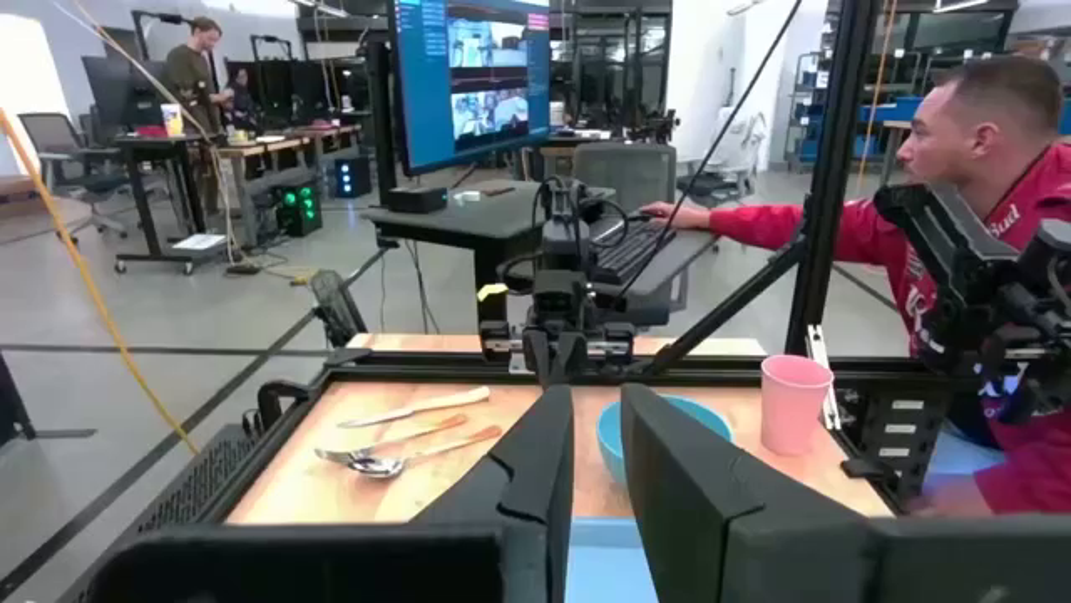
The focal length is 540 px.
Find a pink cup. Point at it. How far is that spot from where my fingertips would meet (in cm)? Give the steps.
Where the fingertips would meet: pixel (590, 401), depth ≈ 11.0 cm
Pink cup: pixel (797, 379), depth ≈ 66.5 cm
Ahead = object depth - fingertip depth = 66.5 - 11.0 = 55.5 cm
Right of the fingertips ≈ 30.7 cm
Down from the fingertips ≈ 7.0 cm
Total distance = √(ahead² + right² + down²) = √(55.5² + 30.7² + 7.0²) = 63.8 cm
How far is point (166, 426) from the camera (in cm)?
212.0
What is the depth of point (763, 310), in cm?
286.2
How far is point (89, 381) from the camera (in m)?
2.445
